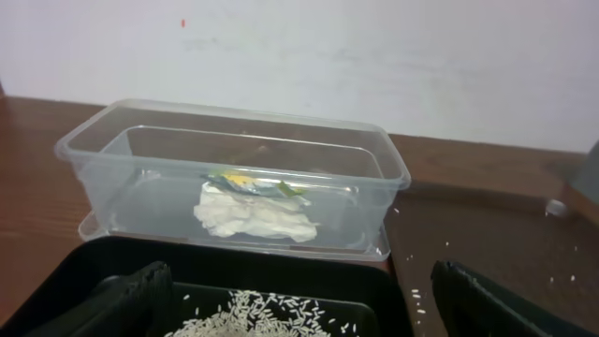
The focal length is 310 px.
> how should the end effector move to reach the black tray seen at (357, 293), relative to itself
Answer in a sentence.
The end effector reaches the black tray with its fingertips after moving 51 mm to the right, 150 mm down and 127 mm forward.
